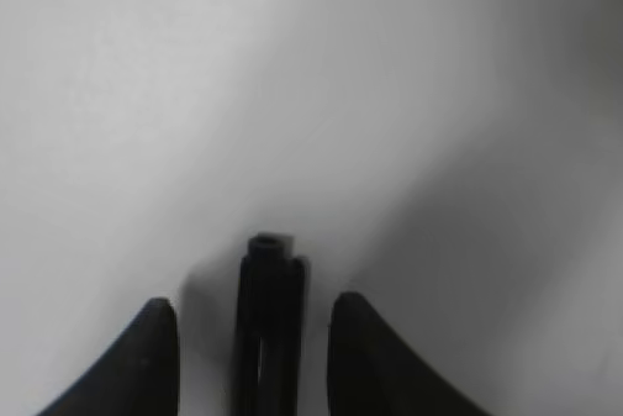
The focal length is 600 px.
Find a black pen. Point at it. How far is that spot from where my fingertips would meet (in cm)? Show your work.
Where the fingertips would meet: pixel (253, 341), depth ≈ 12.1 cm
Black pen: pixel (264, 374), depth ≈ 12.0 cm
Forward = object depth - fingertip depth = 12.0 - 12.1 = -0.1 cm
Right of the fingertips ≈ 0.2 cm
Down from the fingertips ≈ 0.6 cm
Total distance = sqrt(forward^2 + right^2 + down^2) = sqrt((-0.1)^2 + 0.2^2 + 0.6^2) = 0.6 cm
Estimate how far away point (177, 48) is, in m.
0.113
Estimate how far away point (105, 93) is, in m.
0.116
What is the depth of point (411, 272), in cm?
12.2
